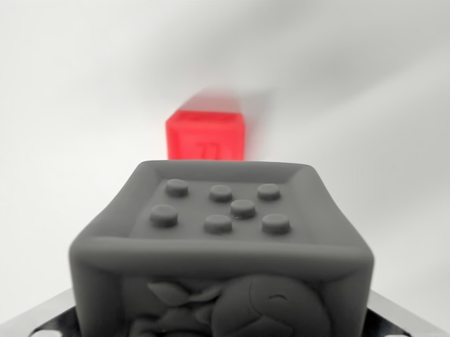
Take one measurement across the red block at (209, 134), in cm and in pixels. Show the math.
Physical span ≈ 5.3 cm
Edge pixels: (166, 134), (244, 135)
Span in pixels = √((244 − 166)² + (135 − 134)²) = 78 px
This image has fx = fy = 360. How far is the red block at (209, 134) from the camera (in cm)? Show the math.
Depth = focal length × physical span ÷ span in pixels = 360 × 5.3 ÷ 78 = 24.5 cm
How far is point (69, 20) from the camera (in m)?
0.27
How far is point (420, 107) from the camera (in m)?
0.29
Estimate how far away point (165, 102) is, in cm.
28.9
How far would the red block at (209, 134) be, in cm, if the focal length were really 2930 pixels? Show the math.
Depth = focal length × physical span ÷ span in pixels = 2930 × 5.3 ÷ 78 = 199.1 cm
